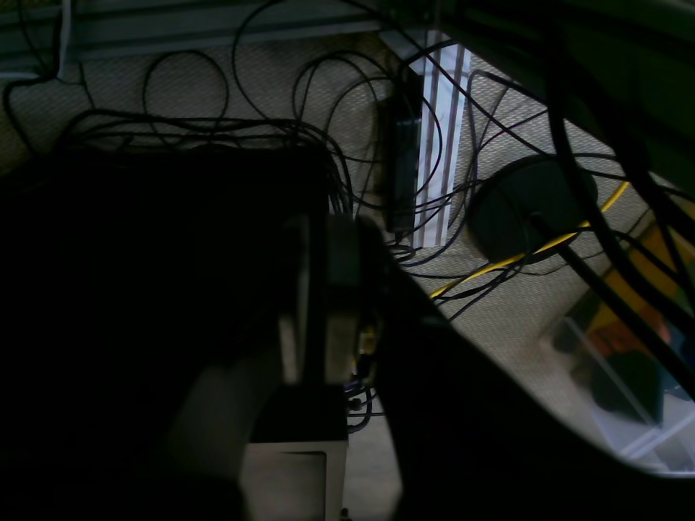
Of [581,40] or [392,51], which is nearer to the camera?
[581,40]

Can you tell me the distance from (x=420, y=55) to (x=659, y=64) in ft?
1.342

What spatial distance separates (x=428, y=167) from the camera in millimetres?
624

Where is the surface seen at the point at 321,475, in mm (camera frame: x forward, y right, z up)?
(286, -19, -158)

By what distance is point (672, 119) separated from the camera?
0.162m

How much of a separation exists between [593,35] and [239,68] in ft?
1.637

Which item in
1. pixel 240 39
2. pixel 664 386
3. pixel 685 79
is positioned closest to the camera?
pixel 685 79

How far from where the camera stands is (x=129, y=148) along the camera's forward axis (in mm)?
622

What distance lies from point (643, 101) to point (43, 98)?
741 millimetres

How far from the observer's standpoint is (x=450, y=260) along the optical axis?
29.52 inches

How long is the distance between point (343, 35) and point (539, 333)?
719 millimetres

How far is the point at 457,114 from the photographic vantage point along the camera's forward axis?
585mm

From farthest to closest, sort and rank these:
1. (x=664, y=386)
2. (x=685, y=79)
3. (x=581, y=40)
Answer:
(x=664, y=386), (x=581, y=40), (x=685, y=79)

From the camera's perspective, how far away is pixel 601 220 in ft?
0.697

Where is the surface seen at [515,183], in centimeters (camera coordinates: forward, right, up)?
(66.3, 27.4, 12.7)

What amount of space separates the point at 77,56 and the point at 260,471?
56.1 cm

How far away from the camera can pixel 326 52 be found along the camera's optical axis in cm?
56.8

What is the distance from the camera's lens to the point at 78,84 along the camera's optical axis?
57.1cm

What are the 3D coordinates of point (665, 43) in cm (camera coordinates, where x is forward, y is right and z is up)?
(16.2, 12.6, 8.7)

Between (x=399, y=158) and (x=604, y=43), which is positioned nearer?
(x=604, y=43)

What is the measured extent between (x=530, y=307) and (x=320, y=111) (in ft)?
1.909

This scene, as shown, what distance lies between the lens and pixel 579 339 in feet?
2.692

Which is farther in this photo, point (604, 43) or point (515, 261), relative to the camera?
point (515, 261)
